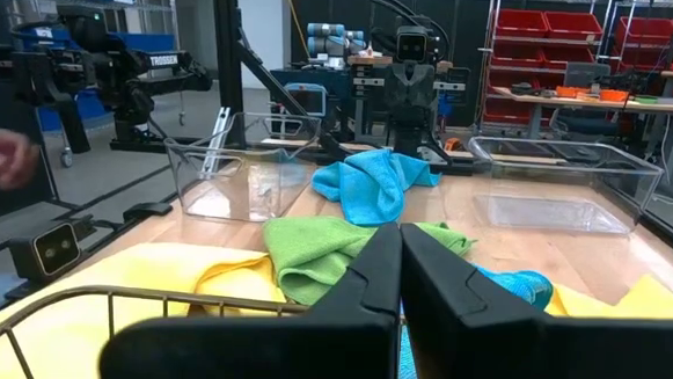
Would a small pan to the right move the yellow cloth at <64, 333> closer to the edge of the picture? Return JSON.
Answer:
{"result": "yes"}
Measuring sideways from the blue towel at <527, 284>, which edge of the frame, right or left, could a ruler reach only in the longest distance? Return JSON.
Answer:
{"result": "left"}
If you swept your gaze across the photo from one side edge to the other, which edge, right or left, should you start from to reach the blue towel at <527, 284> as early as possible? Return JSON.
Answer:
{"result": "right"}
